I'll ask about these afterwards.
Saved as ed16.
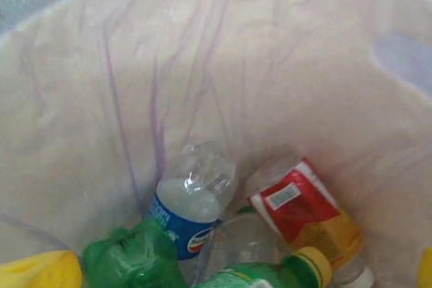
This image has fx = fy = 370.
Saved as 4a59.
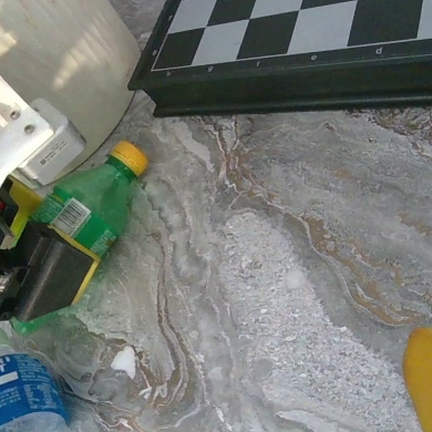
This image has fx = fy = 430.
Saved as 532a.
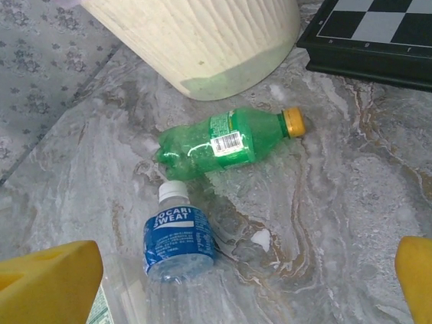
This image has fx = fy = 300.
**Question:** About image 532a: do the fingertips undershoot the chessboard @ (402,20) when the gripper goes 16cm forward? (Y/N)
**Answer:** Y.

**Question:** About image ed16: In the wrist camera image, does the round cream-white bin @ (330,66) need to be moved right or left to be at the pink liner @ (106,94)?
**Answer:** Left.

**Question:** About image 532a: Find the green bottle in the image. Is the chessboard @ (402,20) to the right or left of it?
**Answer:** Right.

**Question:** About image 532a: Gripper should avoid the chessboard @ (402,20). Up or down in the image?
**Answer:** Down.

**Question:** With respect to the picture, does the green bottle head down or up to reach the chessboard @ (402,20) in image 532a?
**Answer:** Up.

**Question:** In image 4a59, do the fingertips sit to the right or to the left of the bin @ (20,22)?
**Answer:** Right.

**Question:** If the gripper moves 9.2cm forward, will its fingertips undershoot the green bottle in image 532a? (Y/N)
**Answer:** Y.

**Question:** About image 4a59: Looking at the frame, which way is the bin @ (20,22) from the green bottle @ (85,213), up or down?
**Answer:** Up.

